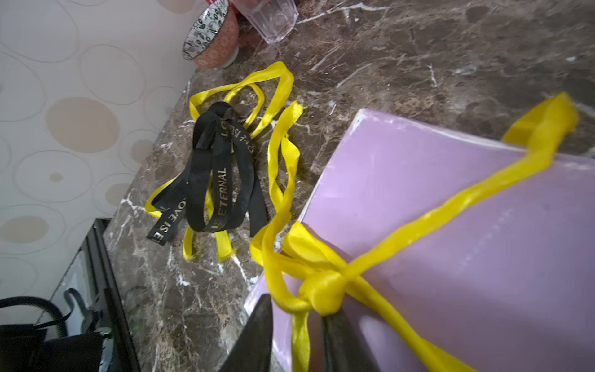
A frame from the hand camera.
Relative to the gripper, how far over to the left or right is the yellow ribbon near (321, 290) in centimetres? Round it.

1 cm right

